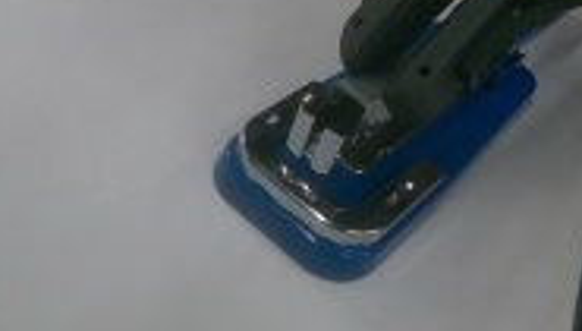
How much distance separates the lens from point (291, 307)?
189 mm

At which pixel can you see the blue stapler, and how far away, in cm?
(391, 165), 21.1 cm

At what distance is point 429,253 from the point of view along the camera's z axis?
21.6 cm

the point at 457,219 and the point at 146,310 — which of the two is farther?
the point at 457,219

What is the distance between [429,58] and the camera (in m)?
0.185

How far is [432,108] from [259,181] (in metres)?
0.051

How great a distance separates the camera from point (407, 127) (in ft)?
0.689

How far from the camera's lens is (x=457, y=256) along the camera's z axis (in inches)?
8.58

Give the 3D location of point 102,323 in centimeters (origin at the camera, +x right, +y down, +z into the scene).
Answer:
(-4.9, 4.1, 17.0)

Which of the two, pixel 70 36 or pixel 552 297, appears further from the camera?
pixel 70 36

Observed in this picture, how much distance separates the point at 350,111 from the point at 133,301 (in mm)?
77

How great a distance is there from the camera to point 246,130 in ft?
0.680

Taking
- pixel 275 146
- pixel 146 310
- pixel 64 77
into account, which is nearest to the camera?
pixel 146 310

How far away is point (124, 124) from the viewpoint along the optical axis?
0.219 metres

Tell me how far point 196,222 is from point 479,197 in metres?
0.098

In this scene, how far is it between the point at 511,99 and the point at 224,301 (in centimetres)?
13.8

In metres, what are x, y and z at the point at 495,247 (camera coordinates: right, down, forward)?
(0.064, 0.026, 0.225)

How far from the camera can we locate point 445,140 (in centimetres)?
23.3
